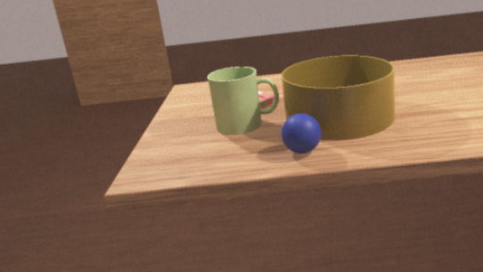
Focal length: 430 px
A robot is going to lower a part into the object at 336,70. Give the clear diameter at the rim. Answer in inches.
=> 8.2 in
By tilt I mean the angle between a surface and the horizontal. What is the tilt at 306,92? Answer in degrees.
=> 89 deg
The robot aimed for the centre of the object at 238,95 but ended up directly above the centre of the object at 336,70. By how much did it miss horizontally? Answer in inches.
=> 8.0 in
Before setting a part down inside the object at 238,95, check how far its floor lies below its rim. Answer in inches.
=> 4.2 in
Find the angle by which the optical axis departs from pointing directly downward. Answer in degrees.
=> 66 deg
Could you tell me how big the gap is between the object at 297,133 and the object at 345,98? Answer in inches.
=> 0.7 in
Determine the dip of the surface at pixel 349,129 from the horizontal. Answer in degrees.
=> 90 deg
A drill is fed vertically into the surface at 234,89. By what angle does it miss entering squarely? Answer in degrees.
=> 89 deg
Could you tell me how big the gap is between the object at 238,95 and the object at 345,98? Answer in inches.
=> 0.3 in
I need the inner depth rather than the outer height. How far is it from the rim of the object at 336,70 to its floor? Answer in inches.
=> 3.8 in
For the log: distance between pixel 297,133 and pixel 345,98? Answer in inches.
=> 4.3 in
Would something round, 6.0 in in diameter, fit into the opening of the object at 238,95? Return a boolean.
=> false
